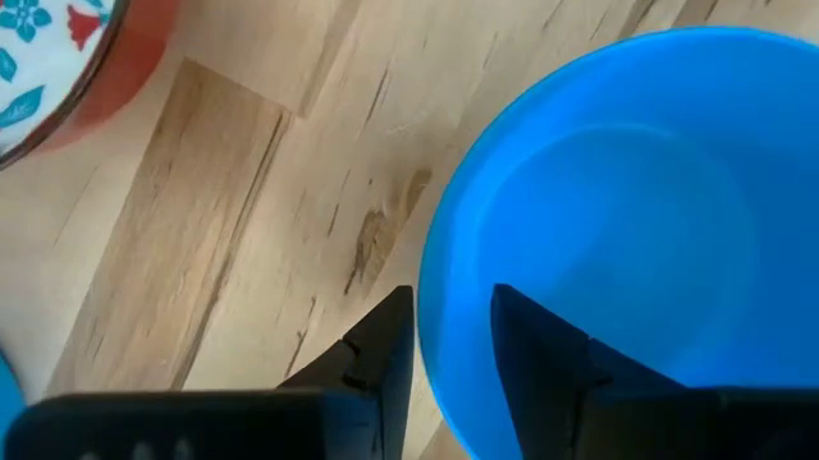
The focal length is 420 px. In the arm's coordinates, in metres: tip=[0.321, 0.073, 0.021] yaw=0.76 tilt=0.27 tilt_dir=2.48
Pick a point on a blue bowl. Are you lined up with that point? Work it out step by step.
Blue bowl: pixel (630, 202)
Spot straight below the gripper: (452, 277)
Gap right in the image ≈ 0.055 m
Gap up in the image ≈ 0.025 m
Image right, in the arm's axes = (cos(yaw), sin(yaw)) = (cos(0.76), sin(0.76)) = (0.725, 0.689)
Image up, in the arm's axes = (-sin(yaw), cos(yaw)) = (-0.689, 0.725)
Move = gap right × image right + gap up × image up = 0.055 × (0.725, 0.689) + 0.025 × (-0.689, 0.725) = (0.023, 0.056) m
New position = tip + move = (0.321, 0.073) + (0.023, 0.056) = (0.344, 0.129) m
Length of the move = √(0.023² + 0.056²) = 0.061 m
Lined up (within 0.02 m)? 0.061 ≥ 0.02, so no
